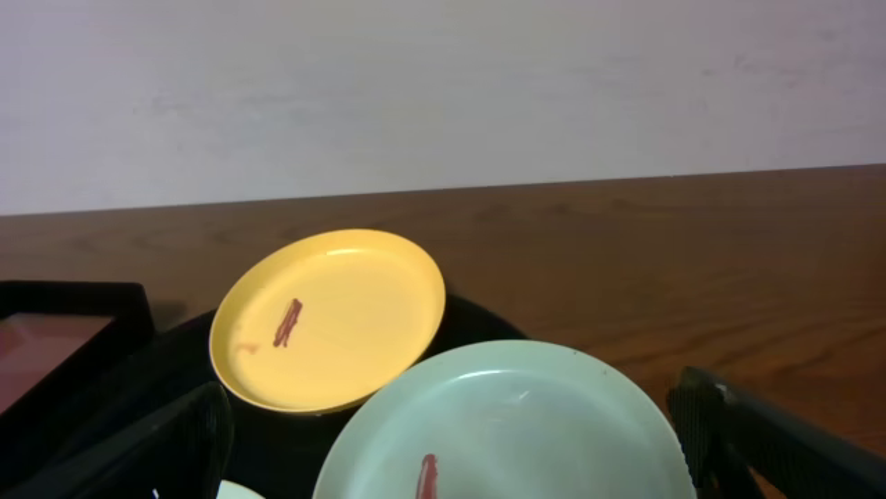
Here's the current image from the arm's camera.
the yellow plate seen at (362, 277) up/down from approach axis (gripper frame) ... 5 inches down
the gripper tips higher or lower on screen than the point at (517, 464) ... higher
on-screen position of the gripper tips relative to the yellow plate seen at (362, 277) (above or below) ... below
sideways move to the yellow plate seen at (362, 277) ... 3 inches left
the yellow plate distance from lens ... 15 inches
